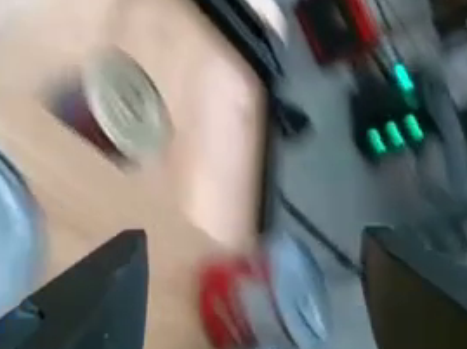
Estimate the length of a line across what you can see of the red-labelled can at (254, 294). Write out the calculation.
Physical size ≈ 9.4 cm
Edges: (200, 294), (325, 294)
Apparent size = 325 - 200 = 125 px
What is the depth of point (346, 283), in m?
2.562
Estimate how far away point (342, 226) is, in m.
2.779
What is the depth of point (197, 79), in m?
0.599
